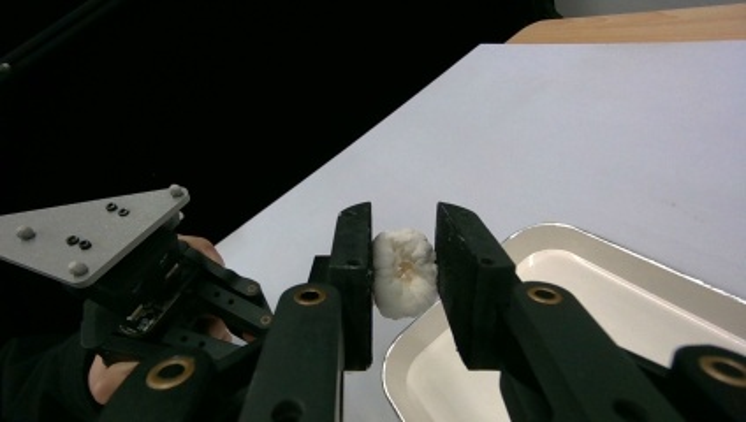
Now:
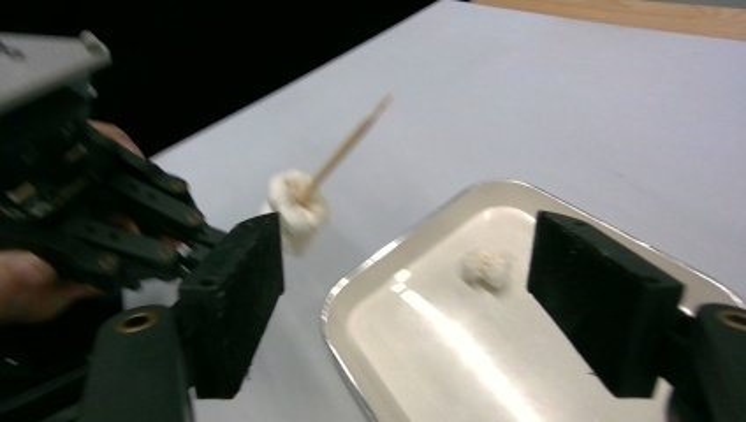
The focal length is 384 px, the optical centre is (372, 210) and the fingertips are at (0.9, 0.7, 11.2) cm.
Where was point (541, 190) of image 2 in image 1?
[582, 231]
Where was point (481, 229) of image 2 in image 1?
[528, 275]
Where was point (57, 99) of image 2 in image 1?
[155, 238]
